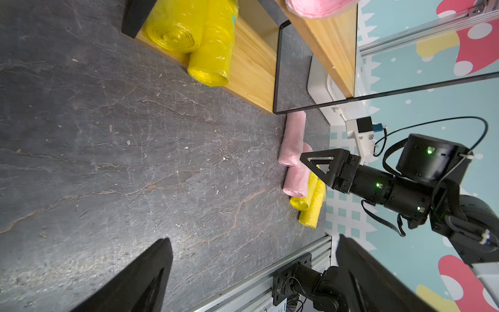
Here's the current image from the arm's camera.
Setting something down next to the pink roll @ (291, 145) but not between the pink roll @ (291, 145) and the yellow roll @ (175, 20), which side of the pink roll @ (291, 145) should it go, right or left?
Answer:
right
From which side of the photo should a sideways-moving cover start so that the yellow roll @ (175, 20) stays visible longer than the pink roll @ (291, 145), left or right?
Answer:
right
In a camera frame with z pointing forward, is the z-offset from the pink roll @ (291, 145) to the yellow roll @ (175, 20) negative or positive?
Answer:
negative
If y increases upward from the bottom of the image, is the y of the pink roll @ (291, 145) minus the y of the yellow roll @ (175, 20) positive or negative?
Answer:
negative
